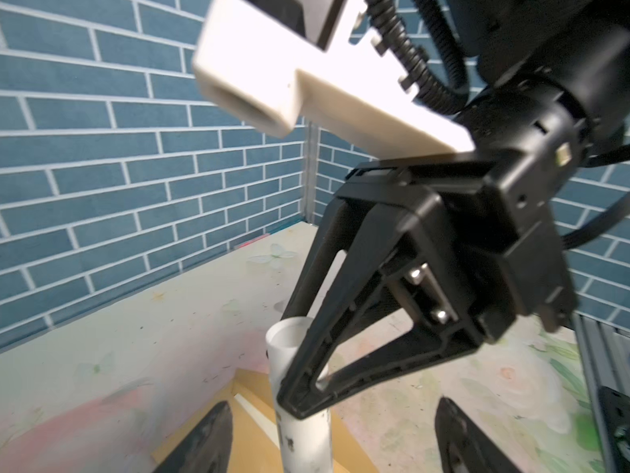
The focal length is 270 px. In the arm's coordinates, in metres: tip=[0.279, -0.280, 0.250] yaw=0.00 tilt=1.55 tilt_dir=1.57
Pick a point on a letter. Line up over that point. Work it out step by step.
Letter: pixel (305, 437)
Going straight down, the gripper lands: below the image
Gap right in the image: about -0.007 m
Gap up in the image: about 0.008 m
Image right, in the arm's axes = (cos(yaw), sin(yaw)) = (cos(0.00), sin(0.00)) = (1.000, 0.000)
Image up, in the arm's axes = (-sin(yaw), cos(yaw)) = (0.000, 1.000)
Move = gap right * image right + gap up * image up = -0.007 * (1.000, 0.000) + 0.008 * (0.000, 1.000) = (-0.007, 0.008) m
Target = tip + move = (0.279, -0.280) + (-0.007, 0.008) = (0.272, -0.272) m
Distance to move = sqrt((-0.007)^2 + 0.008^2) = 0.011 m
Already lined up (within 0.02 m)? 0.011 < 0.02, so yes
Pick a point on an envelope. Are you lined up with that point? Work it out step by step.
Envelope: pixel (249, 408)
Going straight down, the gripper lands: below the image
Gap right in the image: about -0.074 m
Gap up in the image: about 0.159 m
Image right, in the arm's axes = (cos(yaw), sin(yaw)) = (cos(0.00), sin(0.00)) = (1.000, 0.000)
Image up, in the arm's axes = (-sin(yaw), cos(yaw)) = (0.000, 1.000)
Move = gap right * image right + gap up * image up = -0.074 * (1.000, 0.000) + 0.159 * (0.000, 1.000) = (-0.074, 0.159) m
Target = tip + move = (0.279, -0.280) + (-0.074, 0.159) = (0.205, -0.121) m
Distance to move = sqrt((-0.074)^2 + 0.159^2) = 0.175 m
Lined up (within 0.02 m)? 0.175 >= 0.02, so no
